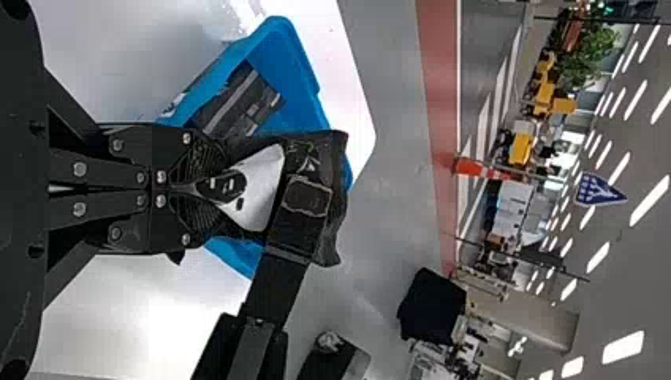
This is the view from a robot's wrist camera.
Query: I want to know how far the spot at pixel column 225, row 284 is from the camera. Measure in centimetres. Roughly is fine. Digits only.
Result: 52
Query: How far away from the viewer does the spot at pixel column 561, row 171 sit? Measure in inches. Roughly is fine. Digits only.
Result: 347
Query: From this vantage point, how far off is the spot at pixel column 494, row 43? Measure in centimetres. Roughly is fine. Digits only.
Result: 481
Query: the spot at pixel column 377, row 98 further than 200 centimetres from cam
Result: yes
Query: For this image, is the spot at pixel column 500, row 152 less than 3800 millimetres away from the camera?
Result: no
